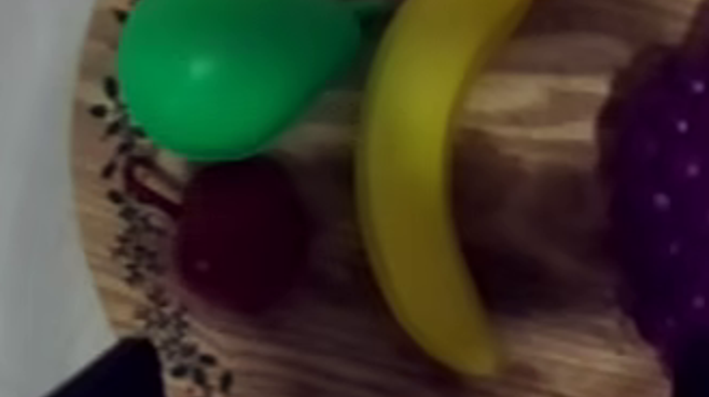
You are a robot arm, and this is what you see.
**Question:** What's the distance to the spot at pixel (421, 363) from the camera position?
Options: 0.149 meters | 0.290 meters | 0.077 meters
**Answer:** 0.290 meters

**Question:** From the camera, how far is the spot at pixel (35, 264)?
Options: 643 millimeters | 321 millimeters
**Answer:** 321 millimeters

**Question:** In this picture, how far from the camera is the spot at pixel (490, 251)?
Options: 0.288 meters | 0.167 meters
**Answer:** 0.288 meters

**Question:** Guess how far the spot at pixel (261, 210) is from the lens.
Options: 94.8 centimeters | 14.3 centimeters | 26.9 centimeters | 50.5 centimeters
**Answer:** 26.9 centimeters

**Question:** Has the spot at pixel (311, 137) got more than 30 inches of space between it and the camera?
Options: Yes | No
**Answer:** No

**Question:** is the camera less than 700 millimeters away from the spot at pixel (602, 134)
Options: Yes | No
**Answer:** Yes

